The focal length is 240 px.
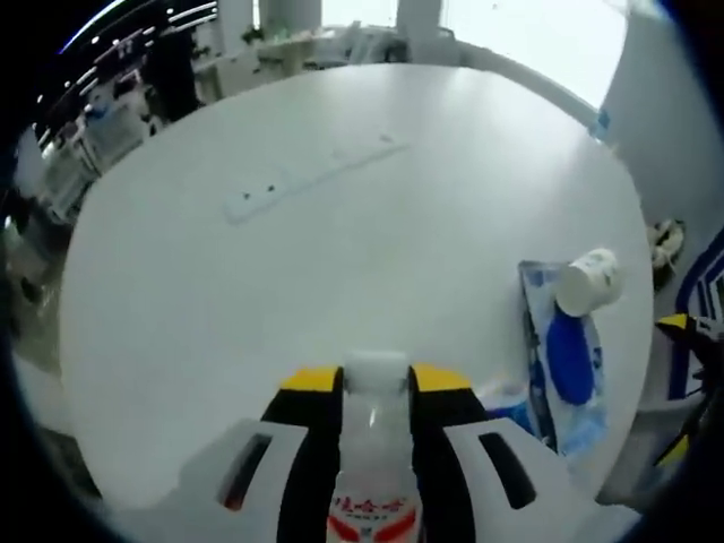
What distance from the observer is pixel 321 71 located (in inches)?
25.13

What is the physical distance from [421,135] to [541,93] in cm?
202.7

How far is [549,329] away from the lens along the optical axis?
0.588 ft

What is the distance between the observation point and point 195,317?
0.180 metres

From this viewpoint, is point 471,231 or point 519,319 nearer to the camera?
point 519,319

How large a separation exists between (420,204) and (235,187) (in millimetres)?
242

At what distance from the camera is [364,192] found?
0.906 ft

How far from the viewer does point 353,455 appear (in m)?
0.136

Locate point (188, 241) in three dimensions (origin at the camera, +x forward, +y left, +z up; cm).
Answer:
(22.4, 21.7, 2.8)

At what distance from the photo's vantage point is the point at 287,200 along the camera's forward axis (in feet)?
0.861

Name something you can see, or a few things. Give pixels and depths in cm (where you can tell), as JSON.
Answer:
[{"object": "clear water bottle", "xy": [370, 514]}, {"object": "cup", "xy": [591, 282]}, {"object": "table", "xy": [204, 294], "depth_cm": 19.3}, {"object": "long white power strip", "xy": [311, 175], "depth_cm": 28.9}]

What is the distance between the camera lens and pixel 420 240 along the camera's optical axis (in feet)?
0.799

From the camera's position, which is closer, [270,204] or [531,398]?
[531,398]

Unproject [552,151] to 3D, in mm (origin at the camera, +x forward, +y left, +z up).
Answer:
(447, -478, 303)

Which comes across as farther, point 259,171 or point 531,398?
point 259,171

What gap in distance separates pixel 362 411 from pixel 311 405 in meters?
0.101

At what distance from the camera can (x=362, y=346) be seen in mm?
183

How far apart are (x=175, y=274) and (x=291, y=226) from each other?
0.147 metres
